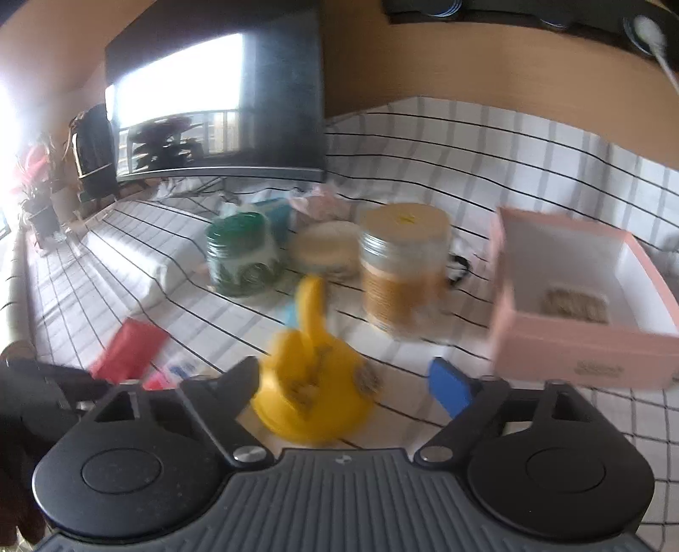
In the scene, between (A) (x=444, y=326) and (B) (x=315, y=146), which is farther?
(B) (x=315, y=146)

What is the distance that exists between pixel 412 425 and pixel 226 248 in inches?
9.55

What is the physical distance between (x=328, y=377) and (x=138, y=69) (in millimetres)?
777

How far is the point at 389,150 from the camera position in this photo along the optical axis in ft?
1.413

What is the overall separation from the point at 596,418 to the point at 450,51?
44.0cm

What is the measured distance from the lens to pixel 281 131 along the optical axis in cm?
38.2

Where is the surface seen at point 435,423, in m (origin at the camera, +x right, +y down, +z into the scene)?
(0.072, 0.102, 0.222)

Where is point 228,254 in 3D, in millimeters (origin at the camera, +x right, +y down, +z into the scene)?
(-117, -37, 311)

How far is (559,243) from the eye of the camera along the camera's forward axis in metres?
0.324

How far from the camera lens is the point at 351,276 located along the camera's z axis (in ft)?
1.191

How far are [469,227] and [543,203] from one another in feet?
0.358

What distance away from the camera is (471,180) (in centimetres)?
37.2

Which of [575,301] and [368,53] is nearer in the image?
[575,301]

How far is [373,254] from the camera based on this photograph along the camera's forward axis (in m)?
0.245

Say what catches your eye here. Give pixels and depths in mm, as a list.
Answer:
- yellow toy (312, 382): 189 mm
- open pink box (572, 335): 189 mm

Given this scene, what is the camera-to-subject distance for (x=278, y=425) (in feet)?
0.675

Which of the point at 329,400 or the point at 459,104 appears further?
the point at 459,104

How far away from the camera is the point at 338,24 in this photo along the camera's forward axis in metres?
0.357
